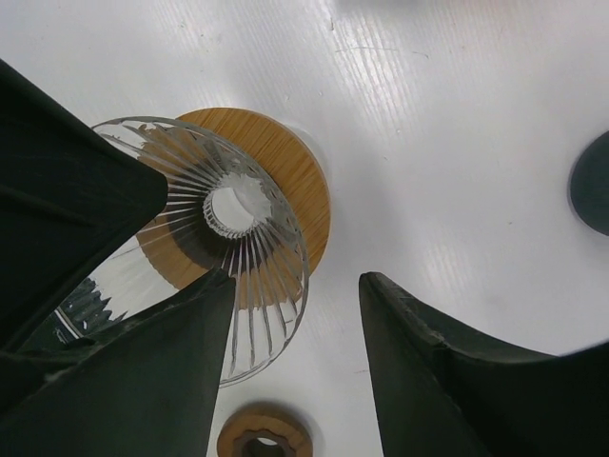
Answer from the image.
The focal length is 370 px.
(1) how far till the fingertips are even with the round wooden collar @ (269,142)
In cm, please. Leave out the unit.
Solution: 5.2
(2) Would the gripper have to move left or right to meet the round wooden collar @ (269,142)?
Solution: left
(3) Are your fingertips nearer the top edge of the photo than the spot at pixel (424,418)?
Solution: yes
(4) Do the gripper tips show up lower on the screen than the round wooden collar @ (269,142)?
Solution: yes
